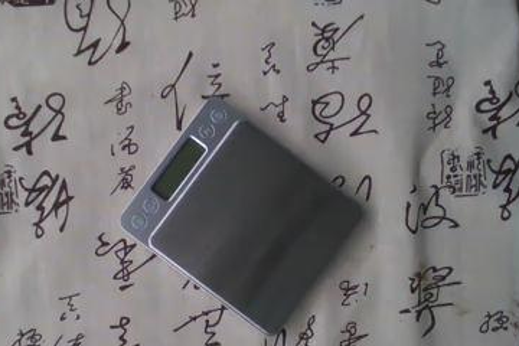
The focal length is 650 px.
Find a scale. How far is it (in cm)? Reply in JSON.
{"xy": [234, 211], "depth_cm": 41.0}
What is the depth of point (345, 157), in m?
0.423
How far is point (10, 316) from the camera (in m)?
0.419
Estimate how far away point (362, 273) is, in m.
0.422
